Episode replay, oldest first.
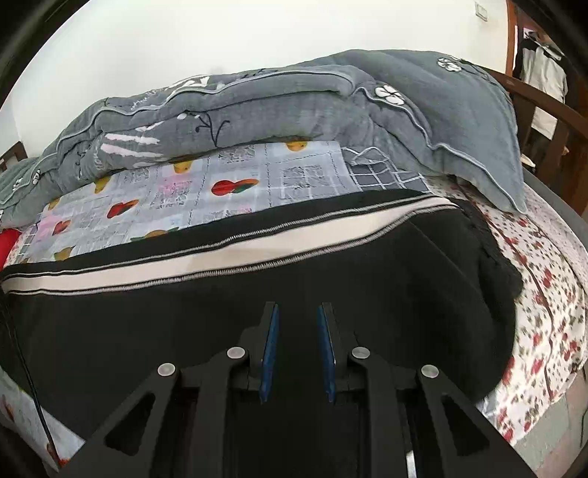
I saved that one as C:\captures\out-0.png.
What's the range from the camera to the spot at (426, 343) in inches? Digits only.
5.8
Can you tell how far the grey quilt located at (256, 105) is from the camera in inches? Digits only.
14.6
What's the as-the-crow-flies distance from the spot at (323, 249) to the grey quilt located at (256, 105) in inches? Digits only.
12.3
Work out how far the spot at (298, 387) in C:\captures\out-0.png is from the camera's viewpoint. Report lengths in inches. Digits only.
5.7
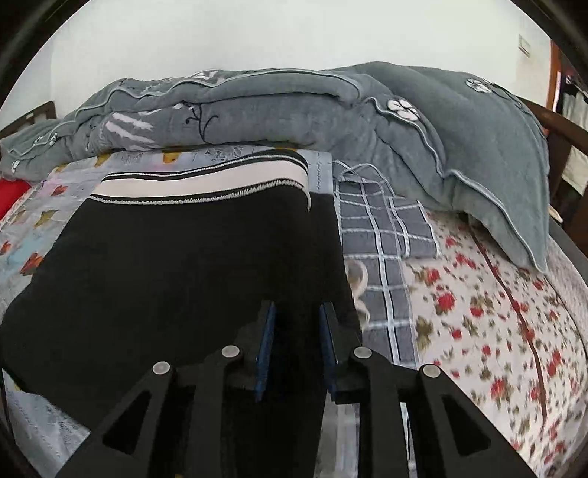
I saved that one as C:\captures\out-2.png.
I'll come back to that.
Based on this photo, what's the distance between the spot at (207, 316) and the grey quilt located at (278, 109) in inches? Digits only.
13.5
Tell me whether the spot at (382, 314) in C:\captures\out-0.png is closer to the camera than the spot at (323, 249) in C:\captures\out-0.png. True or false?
True.
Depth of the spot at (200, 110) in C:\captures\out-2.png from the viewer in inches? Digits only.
13.9
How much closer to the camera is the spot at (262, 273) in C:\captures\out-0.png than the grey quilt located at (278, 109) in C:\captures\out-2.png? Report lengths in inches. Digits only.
5.0
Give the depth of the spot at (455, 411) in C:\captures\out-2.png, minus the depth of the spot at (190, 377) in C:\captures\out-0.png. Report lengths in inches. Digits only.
-0.9
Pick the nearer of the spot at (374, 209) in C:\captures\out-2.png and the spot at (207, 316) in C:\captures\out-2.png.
spot at (207, 316) in C:\captures\out-2.png
